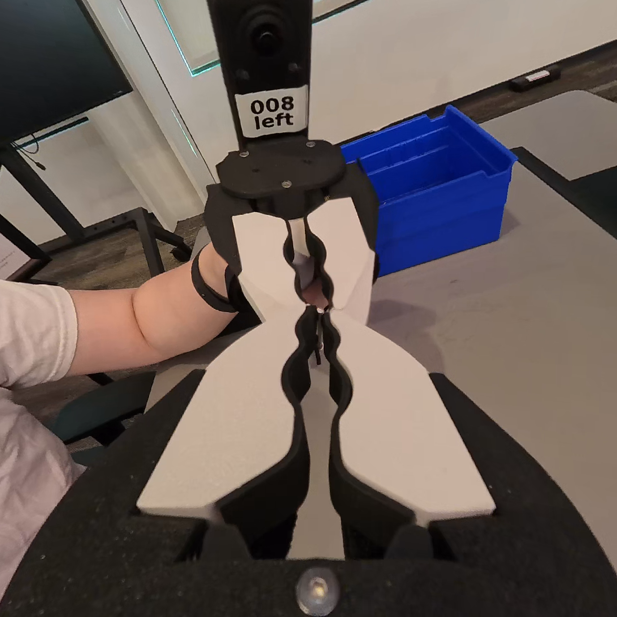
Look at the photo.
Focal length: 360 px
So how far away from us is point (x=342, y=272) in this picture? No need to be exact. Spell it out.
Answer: Seventeen centimetres.
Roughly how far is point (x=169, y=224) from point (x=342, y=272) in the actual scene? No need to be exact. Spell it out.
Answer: Two hundred eighty-six centimetres.
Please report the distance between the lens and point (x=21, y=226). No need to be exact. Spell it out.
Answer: Two hundred ninety-five centimetres.
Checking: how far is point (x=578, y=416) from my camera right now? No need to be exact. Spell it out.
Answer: Twenty-seven centimetres.
